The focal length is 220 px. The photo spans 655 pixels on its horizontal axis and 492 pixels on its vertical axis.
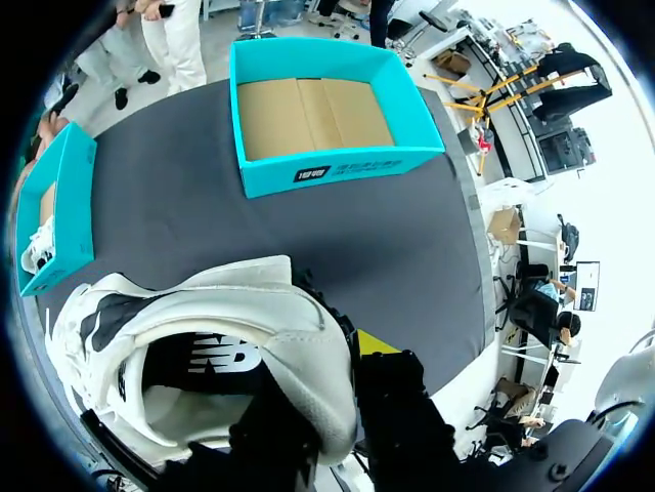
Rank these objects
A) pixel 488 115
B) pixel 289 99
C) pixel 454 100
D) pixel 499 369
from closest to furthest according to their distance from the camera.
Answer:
pixel 289 99
pixel 488 115
pixel 454 100
pixel 499 369

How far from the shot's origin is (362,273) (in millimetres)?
439

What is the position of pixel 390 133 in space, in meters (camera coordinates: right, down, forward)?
(0.118, -0.299, 0.475)

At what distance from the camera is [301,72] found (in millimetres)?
365

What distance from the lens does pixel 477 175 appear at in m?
1.811

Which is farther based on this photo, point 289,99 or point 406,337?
point 406,337

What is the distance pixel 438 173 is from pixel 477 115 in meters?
1.740

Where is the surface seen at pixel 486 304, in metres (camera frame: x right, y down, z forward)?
(0.504, 0.184, 0.622)

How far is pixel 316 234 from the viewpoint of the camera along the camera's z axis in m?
0.404

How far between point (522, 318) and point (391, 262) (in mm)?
1961

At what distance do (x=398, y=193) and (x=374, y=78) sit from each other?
0.338 m

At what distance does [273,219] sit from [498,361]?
3.116m

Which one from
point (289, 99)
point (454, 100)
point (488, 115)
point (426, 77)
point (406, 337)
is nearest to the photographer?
point (289, 99)

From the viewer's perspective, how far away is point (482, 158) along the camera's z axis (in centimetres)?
164.8

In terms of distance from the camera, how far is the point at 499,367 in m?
2.056

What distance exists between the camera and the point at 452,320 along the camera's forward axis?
21.49 inches

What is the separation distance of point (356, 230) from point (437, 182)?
0.958ft

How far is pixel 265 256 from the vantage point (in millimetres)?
367

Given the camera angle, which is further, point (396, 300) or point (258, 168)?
point (396, 300)

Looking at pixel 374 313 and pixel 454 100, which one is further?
pixel 454 100

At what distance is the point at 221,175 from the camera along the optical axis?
0.337 meters

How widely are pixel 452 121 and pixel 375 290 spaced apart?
221.0 cm

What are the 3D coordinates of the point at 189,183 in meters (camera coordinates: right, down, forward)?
(-0.287, -0.128, 0.312)
